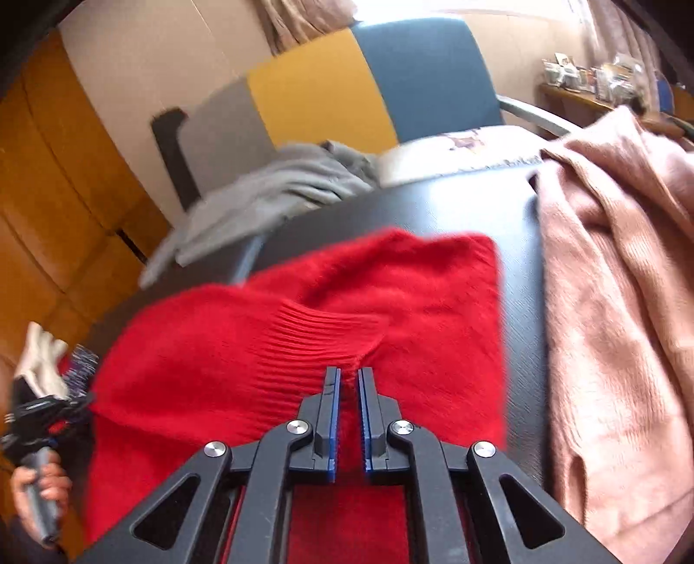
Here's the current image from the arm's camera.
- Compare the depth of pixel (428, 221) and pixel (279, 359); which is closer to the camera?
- Pixel (279, 359)
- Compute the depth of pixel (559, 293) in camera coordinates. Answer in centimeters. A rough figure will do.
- 13 centimeters
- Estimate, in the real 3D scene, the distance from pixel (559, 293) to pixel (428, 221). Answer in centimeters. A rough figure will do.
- 15 centimeters
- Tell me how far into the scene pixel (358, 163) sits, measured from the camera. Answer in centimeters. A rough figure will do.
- 69 centimeters
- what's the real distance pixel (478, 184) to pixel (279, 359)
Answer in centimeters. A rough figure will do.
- 29 centimeters
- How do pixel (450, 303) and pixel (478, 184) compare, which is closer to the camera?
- Pixel (450, 303)
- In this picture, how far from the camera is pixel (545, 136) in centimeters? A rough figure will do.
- 45 centimeters
